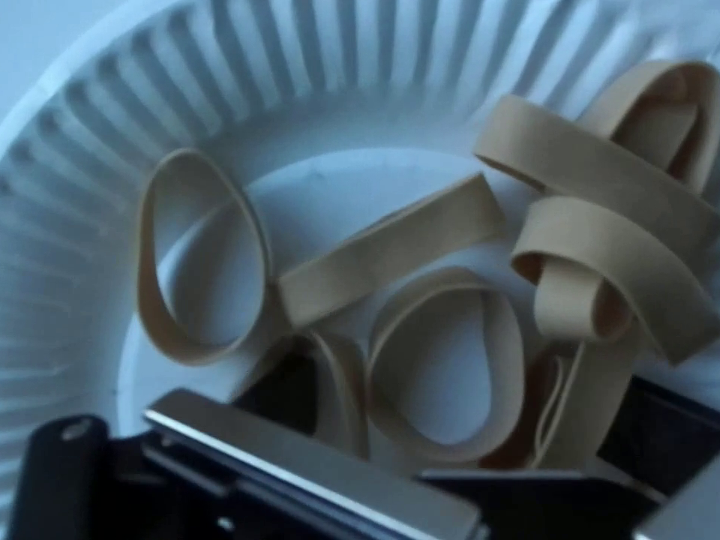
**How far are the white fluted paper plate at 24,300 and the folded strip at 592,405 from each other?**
135 mm

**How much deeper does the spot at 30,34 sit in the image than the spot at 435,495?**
51 mm

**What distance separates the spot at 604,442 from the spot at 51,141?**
148 mm

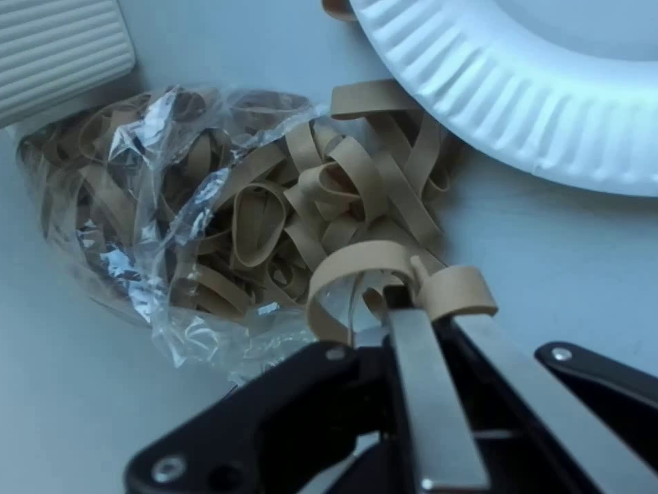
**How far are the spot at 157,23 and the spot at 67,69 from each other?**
61 mm

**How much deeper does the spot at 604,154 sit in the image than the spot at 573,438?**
102 mm

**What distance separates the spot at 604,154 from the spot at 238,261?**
197 mm

